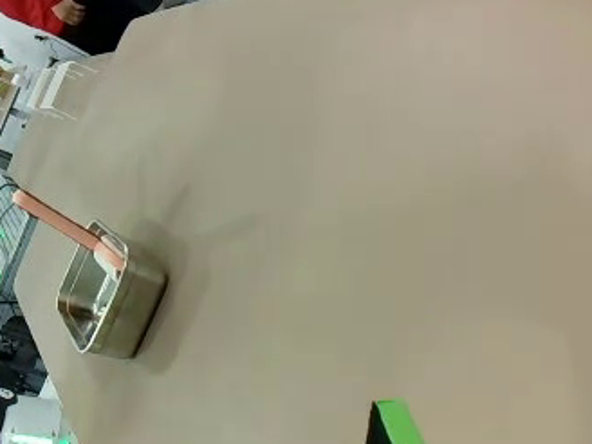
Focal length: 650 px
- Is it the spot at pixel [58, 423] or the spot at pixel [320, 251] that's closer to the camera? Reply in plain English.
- Of the spot at pixel [58, 423] and the spot at pixel [320, 251], the camera is closer to the spot at pixel [320, 251].
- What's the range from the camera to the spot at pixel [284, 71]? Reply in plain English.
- The spot at pixel [284, 71] appears at a camera distance of 65.9 cm.
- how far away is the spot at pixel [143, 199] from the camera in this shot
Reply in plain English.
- The distance from the camera to the spot at pixel [143, 199] is 82.3 cm.
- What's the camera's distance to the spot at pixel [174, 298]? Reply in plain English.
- The estimated depth of the spot at pixel [174, 298] from the camera is 65.9 cm.
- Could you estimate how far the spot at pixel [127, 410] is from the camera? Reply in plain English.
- The spot at pixel [127, 410] lies at roughly 64.3 cm from the camera.
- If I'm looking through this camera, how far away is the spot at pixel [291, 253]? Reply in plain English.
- The spot at pixel [291, 253] sits 53.3 cm from the camera.
